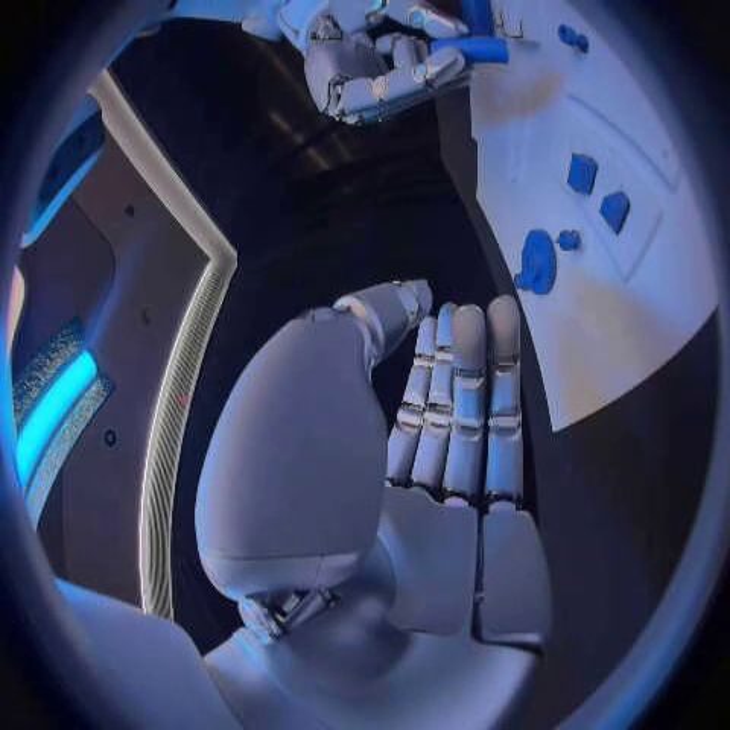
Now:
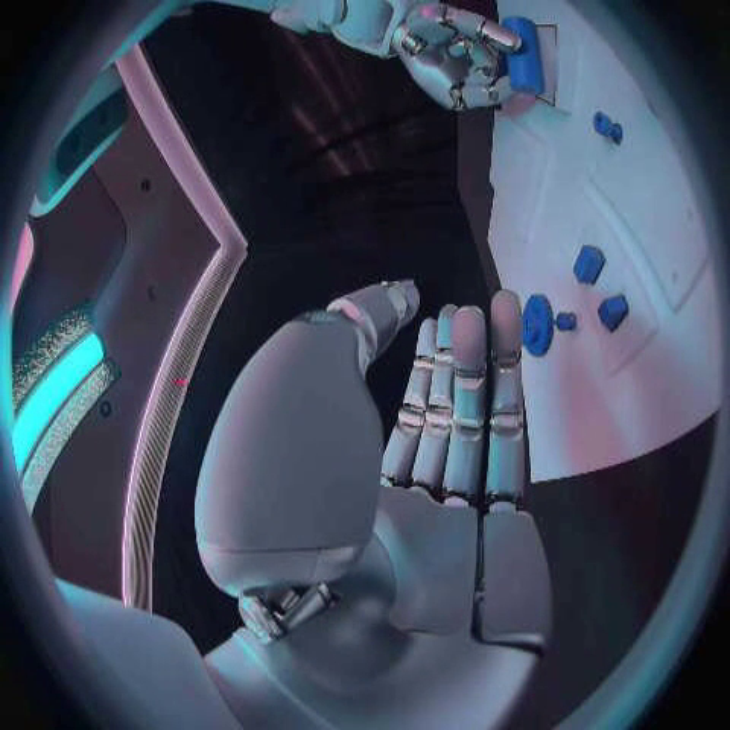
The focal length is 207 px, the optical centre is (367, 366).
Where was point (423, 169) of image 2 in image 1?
[405, 151]
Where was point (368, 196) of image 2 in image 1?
[353, 187]
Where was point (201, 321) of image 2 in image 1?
[198, 338]
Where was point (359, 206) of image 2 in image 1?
[345, 198]
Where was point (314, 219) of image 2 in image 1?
[301, 219]
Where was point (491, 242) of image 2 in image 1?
[480, 197]
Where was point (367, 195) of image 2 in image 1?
[352, 186]
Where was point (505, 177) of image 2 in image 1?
[486, 126]
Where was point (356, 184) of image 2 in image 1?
[340, 177]
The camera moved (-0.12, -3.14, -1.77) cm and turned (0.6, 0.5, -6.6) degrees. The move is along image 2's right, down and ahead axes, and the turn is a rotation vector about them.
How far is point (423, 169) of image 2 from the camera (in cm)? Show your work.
Match in image 1: (405, 151)
Lens distortion: too large to triangulate
Depth by eye ≈ 85.7 cm
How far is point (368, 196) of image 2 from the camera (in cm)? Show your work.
Match in image 1: (353, 187)
Lens distortion: too large to triangulate
Depth by eye ≈ 107.0 cm
